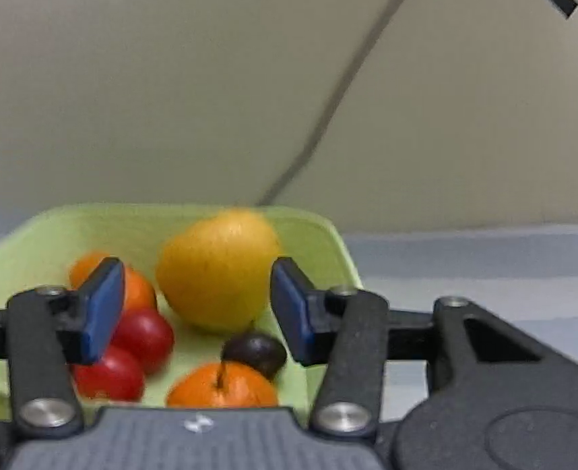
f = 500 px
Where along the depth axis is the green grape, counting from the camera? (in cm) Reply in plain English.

I don't see the green grape anywhere in the frame.

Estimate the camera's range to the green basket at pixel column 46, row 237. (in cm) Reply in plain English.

It's about 26.5 centimeters away.

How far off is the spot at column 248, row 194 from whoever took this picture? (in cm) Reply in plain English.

It's 41.5 centimeters away.

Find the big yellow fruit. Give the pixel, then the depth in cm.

column 217, row 278, 23.4 centimeters

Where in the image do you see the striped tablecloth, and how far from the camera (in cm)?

column 510, row 278, 32.8 centimeters

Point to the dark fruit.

column 254, row 352

